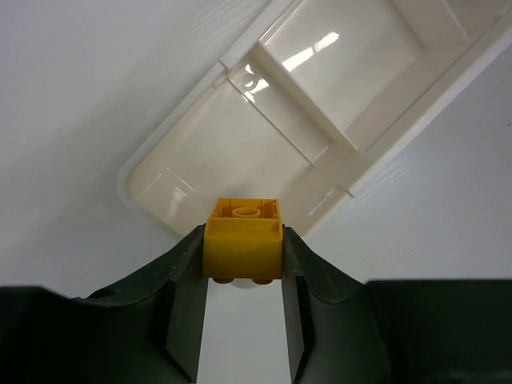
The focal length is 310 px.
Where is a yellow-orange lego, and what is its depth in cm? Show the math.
Pixel: (242, 248)
Endpoints: (204, 239), (281, 241)
Apparent size = √((281 - 204)² + (241 - 239)²) = 77 px
Real size ≈ 3.0 cm
Depth = focal length × real size / apparent size = 310 × 3.0 / 77 = 12.1 cm
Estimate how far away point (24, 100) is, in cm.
18.7
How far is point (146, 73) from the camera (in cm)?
19.2
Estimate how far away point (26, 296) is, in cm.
3.5
